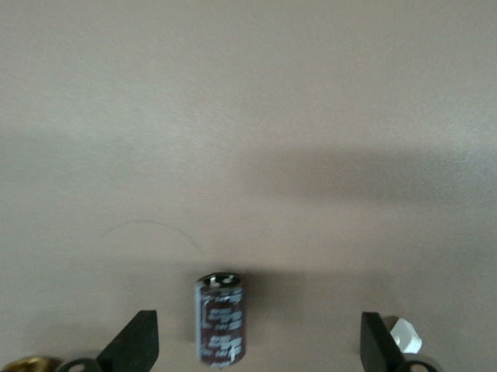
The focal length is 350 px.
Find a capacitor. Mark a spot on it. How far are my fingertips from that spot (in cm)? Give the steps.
Where the fingertips would meet: at (259, 330), depth ≈ 16.4 cm
Capacitor: at (219, 290), depth ≈ 19.4 cm
Ahead = object depth - fingertip depth = 19.4 - 16.4 = 3.0 cm
Right of the fingertips ≈ -2.4 cm
Down from the fingertips ≈ -1.2 cm
Total distance = √(ahead² + right² + down²) = √(3.0² + (-2.4)² + (-1.2)²) = 4.0 cm
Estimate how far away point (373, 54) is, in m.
0.20
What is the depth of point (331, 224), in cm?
21.2
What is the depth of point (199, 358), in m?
0.20
